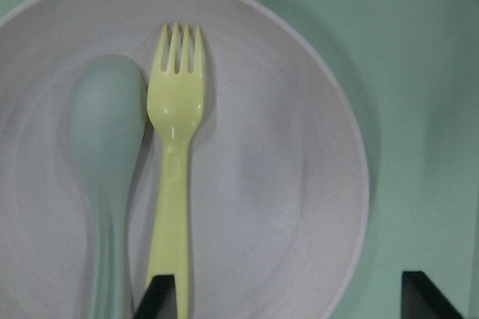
Operator: For this frame, decide whether the end effector is aligned with the fork to within 0.05 m.
Robot: no
Operator: How much more forward travel do the fingers need to be level with the fork?
Robot: The forward distance from the fingertips along the gripper's pointing direction to the fork is 0.046 m.
Operator: Which horizontal and vertical shift centers the end effector on the spoon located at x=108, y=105?
Robot: Getting the TCP in line with the spoon takes 0.080 m left and 0.067 m up.
Operator: What's the straight-line gap from fingertip to the plate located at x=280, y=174?
Robot: Straight-line range from the fingertips to the plate: 0.065 m.
